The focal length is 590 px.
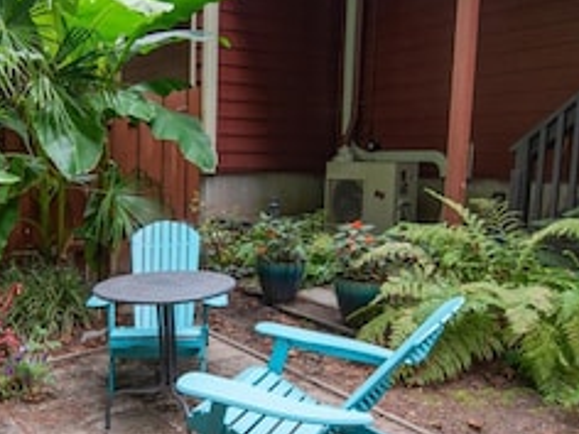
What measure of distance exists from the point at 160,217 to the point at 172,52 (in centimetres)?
443

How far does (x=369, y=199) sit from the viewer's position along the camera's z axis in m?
6.54

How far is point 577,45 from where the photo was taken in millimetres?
6387

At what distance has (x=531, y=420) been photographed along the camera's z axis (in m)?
3.39

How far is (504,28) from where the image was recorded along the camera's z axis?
6.82 meters

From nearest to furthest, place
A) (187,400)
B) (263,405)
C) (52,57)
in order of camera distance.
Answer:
(263,405)
(187,400)
(52,57)

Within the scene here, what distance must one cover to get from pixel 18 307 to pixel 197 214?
6.09ft

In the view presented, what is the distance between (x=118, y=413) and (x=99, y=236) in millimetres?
1668

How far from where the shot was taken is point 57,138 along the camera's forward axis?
361cm

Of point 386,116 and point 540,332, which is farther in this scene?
point 386,116

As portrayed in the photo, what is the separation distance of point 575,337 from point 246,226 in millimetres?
3880

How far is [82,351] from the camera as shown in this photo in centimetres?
391

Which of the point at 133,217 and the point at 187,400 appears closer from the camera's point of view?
the point at 187,400

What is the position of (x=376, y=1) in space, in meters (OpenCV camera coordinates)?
(0.94, -2.64, 7.82)

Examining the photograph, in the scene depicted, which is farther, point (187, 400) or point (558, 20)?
point (558, 20)

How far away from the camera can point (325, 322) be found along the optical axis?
14.9 ft

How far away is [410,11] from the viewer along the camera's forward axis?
7.52 meters

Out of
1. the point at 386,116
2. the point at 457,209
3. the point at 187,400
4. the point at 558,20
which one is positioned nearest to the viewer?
the point at 187,400

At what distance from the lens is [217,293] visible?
3061 mm

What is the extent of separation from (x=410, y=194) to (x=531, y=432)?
3.54 m

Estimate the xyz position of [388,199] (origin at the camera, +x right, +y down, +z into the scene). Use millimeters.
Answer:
(901, -158, 6378)

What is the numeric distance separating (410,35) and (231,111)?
7.49 ft

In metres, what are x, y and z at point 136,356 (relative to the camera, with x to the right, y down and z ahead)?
(-0.93, 0.83, 3.35)
